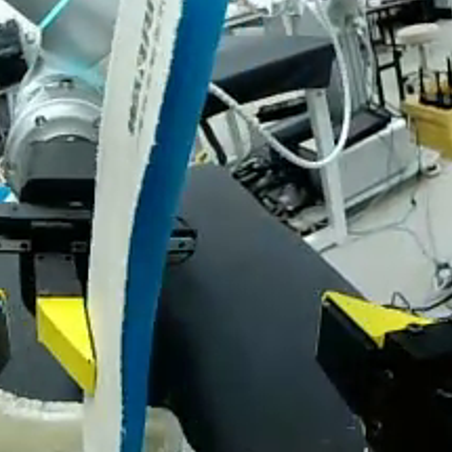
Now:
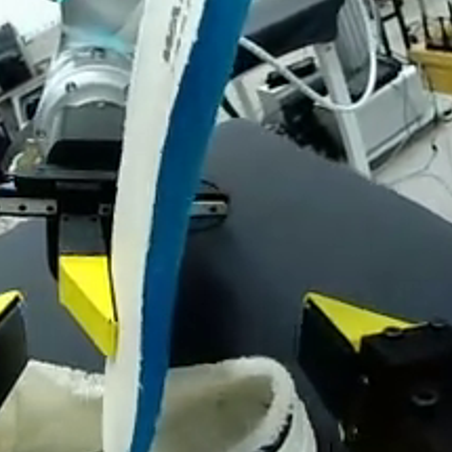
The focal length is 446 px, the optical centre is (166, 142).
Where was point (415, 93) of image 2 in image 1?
[401, 146]
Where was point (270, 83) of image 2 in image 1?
[260, 117]
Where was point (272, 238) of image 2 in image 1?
[209, 294]
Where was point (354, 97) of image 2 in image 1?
[339, 143]
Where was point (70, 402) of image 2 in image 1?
out of view
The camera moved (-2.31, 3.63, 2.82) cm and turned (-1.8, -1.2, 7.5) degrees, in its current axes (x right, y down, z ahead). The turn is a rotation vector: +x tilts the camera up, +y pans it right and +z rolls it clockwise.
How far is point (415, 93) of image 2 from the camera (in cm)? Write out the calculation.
Same point in image 1: (401, 146)
Lens distortion: too large to triangulate
Estimated depth ~ 161.5 cm
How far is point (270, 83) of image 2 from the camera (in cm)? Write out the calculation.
Same point in image 1: (260, 117)
Lens distortion: small
Without the rotation = (260, 117) rotated by (1.8, 1.2, -7.5) degrees = (265, 90)
Parallax in y = 90 - 83 = 7 px, too small to triangulate
Estimated depth ~ 218.1 cm
